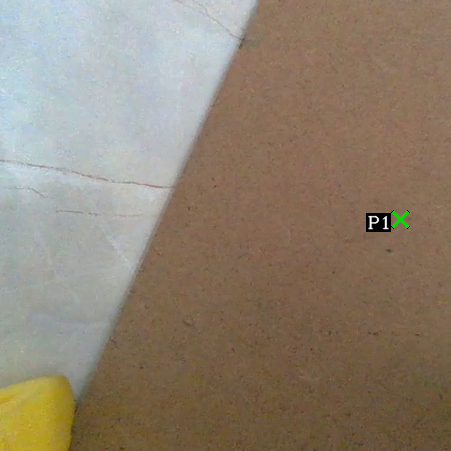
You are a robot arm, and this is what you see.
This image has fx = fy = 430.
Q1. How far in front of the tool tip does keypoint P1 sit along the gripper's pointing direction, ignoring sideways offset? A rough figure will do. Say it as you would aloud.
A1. Three centimetres

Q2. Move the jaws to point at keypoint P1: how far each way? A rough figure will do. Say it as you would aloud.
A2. Right: three centimetres; up: three centimetres

